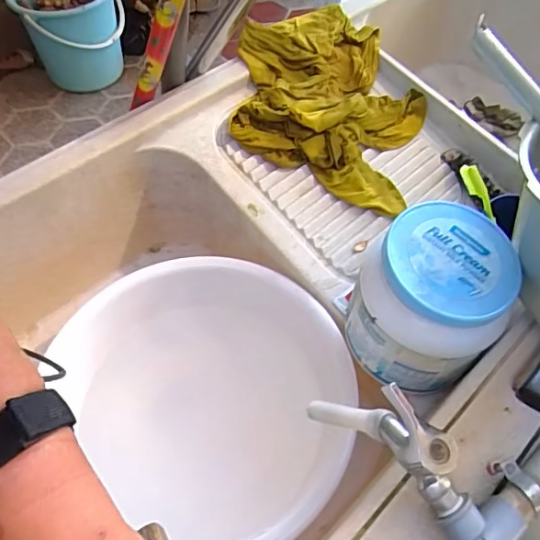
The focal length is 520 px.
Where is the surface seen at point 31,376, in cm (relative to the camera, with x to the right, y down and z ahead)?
(-12.0, 5.4, 26.7)

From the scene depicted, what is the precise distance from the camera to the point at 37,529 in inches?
9.05

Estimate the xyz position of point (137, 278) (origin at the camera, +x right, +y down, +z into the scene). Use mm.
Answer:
(-163, 10, 641)

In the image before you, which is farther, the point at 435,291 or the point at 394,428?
the point at 435,291

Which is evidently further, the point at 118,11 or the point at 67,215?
the point at 118,11

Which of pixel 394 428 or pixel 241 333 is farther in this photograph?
pixel 241 333

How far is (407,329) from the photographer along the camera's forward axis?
0.47 meters

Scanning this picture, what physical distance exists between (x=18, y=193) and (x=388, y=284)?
406 mm

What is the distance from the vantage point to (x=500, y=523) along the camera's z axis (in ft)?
1.20

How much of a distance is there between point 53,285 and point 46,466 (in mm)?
475

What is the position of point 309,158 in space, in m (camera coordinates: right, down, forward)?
(0.051, -0.145, 0.666)

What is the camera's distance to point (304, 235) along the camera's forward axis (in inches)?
25.10

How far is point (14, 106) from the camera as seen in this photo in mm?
1775

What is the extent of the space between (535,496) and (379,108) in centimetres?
51.8

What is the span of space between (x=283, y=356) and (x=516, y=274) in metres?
0.33

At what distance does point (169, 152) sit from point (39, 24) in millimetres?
1238

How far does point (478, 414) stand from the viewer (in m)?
0.44

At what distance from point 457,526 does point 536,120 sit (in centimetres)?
33.7

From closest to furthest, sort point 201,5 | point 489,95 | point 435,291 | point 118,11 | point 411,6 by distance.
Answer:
point 435,291 < point 411,6 < point 489,95 < point 118,11 < point 201,5

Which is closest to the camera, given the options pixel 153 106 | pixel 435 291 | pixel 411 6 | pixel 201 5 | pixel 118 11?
pixel 435 291

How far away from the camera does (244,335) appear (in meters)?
0.69

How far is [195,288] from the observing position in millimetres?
668

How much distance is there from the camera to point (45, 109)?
1776 millimetres
